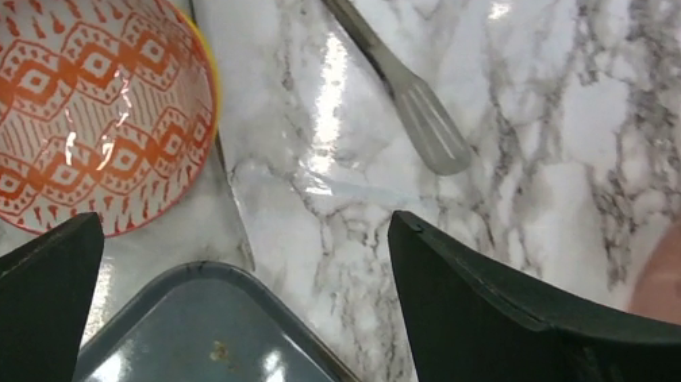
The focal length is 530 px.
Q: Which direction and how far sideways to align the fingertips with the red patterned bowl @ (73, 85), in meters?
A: 0.087 m to the left
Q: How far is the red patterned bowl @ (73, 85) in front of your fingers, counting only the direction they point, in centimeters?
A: 11.4 cm
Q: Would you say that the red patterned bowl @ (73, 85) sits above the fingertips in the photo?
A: yes
